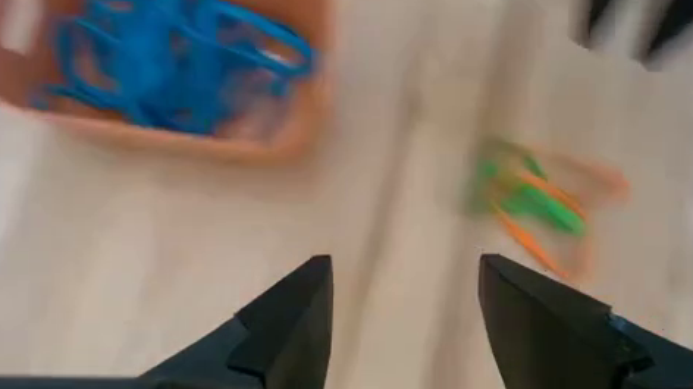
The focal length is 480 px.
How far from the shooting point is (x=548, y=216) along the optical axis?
274 millimetres

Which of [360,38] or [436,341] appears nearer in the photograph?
[436,341]

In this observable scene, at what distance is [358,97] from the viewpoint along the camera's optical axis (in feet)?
0.930

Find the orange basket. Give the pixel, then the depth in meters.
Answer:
[284,137], 0.269 meters

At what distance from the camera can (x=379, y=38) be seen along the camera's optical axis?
0.293 m

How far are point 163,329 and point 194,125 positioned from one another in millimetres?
109

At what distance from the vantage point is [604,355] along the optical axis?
60 millimetres

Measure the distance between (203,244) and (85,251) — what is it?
0.061m

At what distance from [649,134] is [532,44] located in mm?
93

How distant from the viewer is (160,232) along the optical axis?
10.19 inches

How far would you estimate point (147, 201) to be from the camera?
0.859 feet

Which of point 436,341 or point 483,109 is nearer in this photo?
point 436,341

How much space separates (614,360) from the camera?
0.195 ft

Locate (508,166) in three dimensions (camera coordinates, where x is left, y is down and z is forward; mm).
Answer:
(-97, -17, 281)

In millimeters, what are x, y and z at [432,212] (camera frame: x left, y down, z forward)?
(-49, 10, 273)

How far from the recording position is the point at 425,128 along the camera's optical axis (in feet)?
0.928

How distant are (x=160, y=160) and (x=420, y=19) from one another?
17.8cm

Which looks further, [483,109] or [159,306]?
[483,109]
